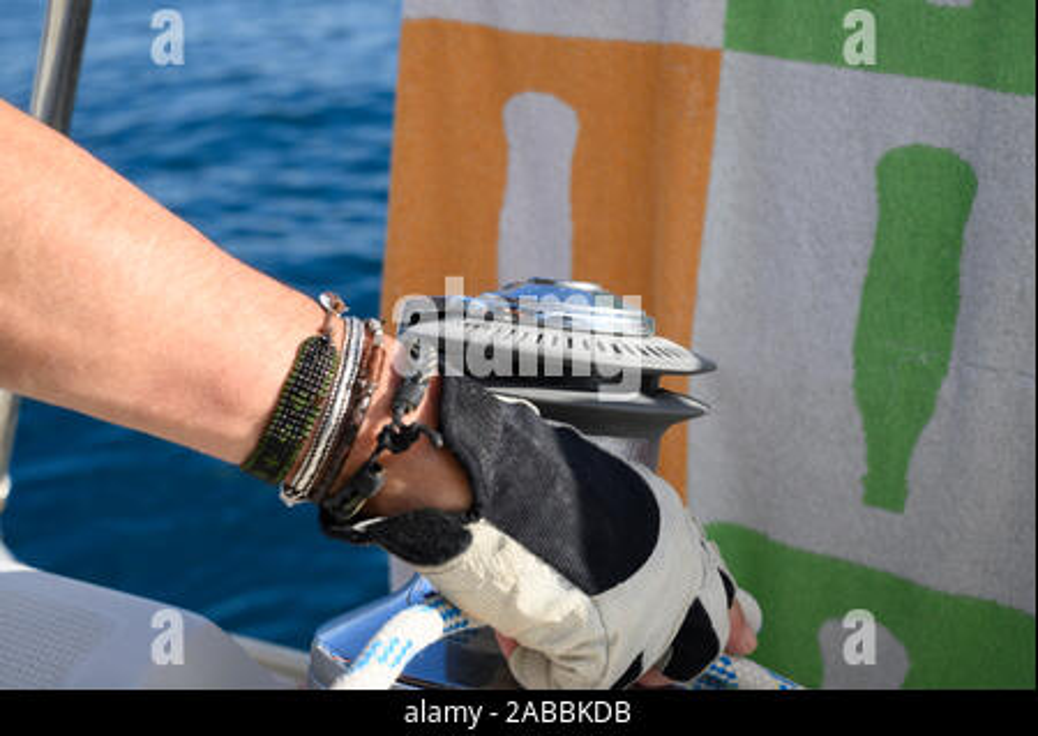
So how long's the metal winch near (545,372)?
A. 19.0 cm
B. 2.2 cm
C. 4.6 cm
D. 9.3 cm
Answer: A
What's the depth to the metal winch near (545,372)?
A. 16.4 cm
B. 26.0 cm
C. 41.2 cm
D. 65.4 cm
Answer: D
